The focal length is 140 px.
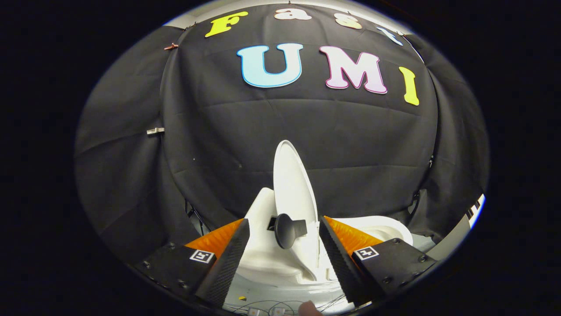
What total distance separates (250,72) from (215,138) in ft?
1.417

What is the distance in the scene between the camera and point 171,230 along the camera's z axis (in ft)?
2.189

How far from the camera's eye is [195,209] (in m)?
0.863

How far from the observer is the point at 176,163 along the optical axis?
714 mm

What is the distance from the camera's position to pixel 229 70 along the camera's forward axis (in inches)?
21.07

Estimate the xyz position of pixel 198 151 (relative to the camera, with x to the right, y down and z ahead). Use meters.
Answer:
(-0.494, -0.081, 0.725)

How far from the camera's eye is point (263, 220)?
378 mm

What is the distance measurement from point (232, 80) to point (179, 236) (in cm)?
121.4

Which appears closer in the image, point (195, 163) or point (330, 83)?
point (330, 83)

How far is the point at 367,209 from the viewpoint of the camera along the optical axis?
862mm

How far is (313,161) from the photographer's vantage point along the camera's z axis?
72.7 centimetres

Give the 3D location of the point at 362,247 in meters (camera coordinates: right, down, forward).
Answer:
(0.059, 0.072, 0.077)

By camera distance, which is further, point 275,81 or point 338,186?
point 338,186

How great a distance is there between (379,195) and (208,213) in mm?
1228

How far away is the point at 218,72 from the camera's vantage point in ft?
1.760

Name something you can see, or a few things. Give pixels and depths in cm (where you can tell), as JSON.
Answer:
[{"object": "dark round knob", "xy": [287, 230]}, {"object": "person", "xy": [310, 308]}, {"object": "small white toilet", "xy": [267, 258], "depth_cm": 24.7}]

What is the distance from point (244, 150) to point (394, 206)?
1.201 metres

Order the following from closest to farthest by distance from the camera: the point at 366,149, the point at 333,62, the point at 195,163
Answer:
1. the point at 333,62
2. the point at 366,149
3. the point at 195,163
